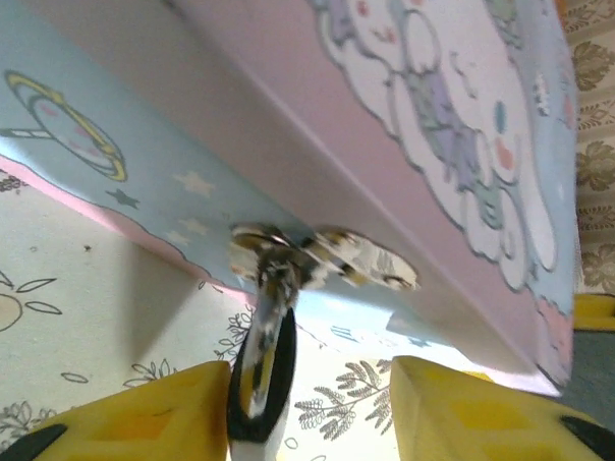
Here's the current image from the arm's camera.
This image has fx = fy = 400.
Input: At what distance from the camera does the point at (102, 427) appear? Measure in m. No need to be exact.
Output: I'd estimate 0.06 metres.
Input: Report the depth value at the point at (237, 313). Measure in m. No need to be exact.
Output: Looks like 0.12 metres.
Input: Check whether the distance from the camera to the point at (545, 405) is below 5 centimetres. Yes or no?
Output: No
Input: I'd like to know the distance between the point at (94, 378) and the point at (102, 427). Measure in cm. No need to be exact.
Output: approx 3 centimetres
